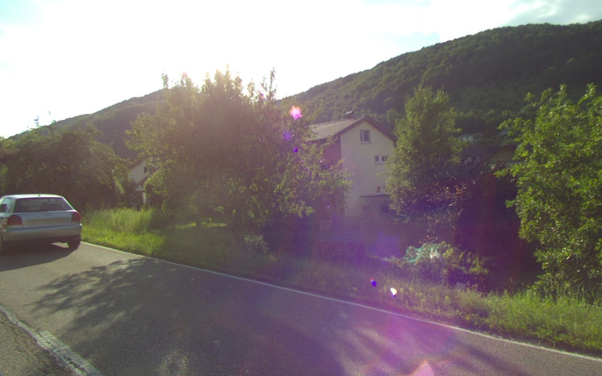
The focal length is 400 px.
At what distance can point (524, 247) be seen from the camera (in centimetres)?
1406

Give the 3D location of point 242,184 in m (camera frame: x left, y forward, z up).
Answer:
(1.72, 11.78, 0.11)

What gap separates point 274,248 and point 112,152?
17634 millimetres

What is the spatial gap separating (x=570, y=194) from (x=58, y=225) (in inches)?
397

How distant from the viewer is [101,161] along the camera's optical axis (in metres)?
29.6

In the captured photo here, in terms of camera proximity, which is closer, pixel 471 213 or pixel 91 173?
pixel 471 213

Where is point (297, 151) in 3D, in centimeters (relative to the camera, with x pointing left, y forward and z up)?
(11, 1335, 120)

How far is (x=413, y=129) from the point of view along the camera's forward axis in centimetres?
2012

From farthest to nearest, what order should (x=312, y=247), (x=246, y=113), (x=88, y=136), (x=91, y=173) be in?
(x=88, y=136)
(x=91, y=173)
(x=312, y=247)
(x=246, y=113)

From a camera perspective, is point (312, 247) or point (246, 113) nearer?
point (246, 113)

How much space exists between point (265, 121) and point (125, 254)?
560 centimetres

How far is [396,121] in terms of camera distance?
21013mm

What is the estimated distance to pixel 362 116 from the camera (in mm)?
33560

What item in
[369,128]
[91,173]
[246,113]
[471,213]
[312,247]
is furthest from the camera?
[369,128]

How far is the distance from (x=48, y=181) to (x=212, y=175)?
68.1 ft

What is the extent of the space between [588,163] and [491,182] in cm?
841

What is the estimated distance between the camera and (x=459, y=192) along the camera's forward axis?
54.7 feet

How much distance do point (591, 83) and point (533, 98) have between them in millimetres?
1695

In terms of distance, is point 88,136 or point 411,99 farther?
point 88,136

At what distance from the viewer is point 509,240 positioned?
14583 mm

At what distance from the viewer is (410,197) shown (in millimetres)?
18762

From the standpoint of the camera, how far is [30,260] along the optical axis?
8.80m

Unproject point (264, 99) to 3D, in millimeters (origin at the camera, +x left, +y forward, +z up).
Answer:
(1030, 11282, 2434)
